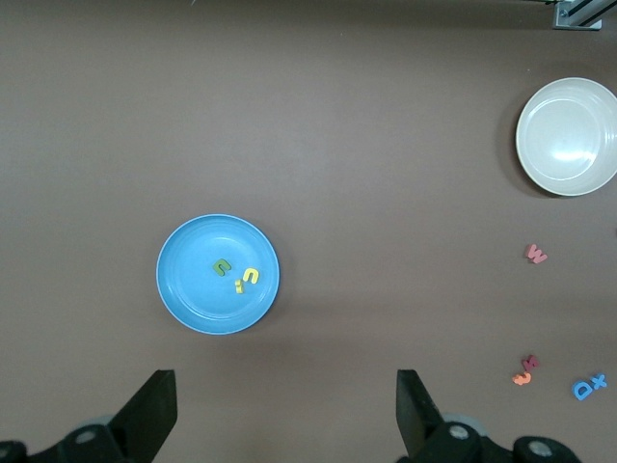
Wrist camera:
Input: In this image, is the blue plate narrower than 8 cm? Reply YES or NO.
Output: NO
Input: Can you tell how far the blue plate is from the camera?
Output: about 62.3 cm
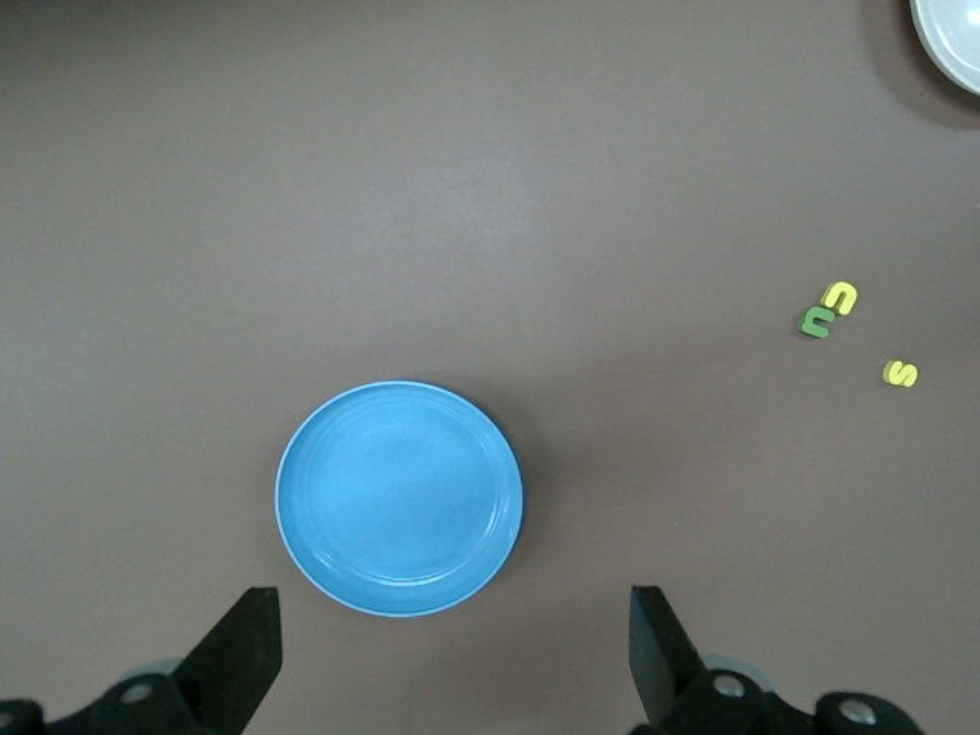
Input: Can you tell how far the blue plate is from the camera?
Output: about 49.2 cm
